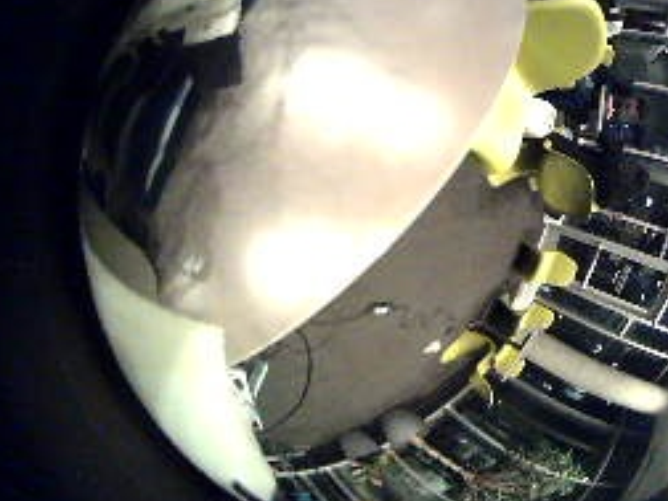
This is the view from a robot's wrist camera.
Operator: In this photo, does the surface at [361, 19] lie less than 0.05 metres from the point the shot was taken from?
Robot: No.
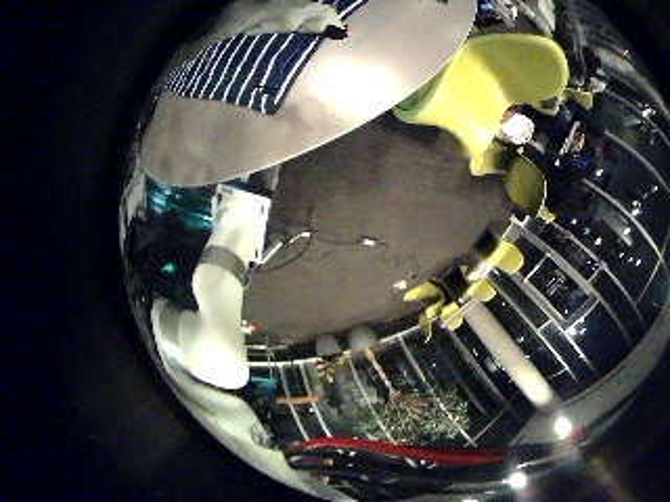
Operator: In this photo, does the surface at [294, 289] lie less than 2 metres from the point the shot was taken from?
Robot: Yes.
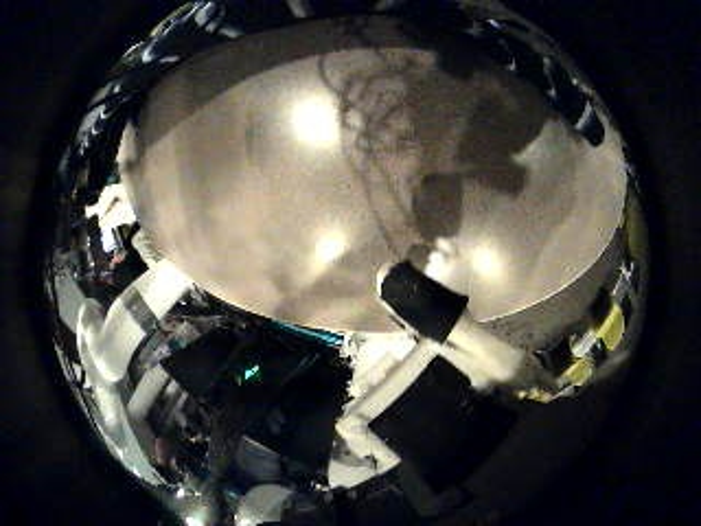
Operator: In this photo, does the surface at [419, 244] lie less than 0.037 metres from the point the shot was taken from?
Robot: No.
